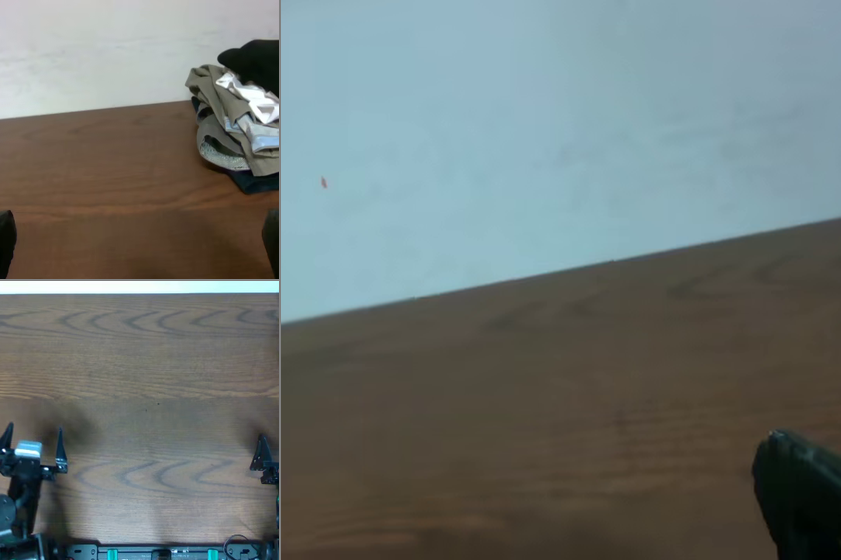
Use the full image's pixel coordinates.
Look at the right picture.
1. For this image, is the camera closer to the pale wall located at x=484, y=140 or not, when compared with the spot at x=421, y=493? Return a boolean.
false
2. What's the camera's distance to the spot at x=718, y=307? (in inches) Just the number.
21.1
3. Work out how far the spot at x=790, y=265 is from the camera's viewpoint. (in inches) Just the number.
23.4
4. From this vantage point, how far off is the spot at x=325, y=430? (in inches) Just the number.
17.0
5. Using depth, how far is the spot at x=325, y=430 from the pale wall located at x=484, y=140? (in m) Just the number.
0.340
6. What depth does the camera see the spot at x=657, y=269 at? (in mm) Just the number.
623
